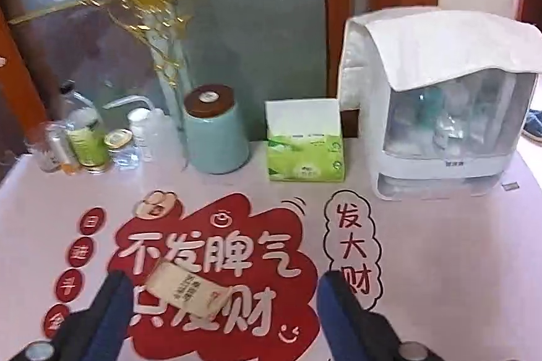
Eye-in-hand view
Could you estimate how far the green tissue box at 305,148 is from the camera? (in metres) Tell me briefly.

Approximately 0.606 m.

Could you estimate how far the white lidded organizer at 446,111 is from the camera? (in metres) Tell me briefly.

Approximately 0.458 m.

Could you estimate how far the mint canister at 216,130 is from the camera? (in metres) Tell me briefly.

Approximately 0.618 m.

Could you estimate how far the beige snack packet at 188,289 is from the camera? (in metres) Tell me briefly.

Approximately 0.515 m.

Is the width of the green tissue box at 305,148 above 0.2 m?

no

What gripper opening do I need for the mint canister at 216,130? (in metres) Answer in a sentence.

I'd say 0.103 m.

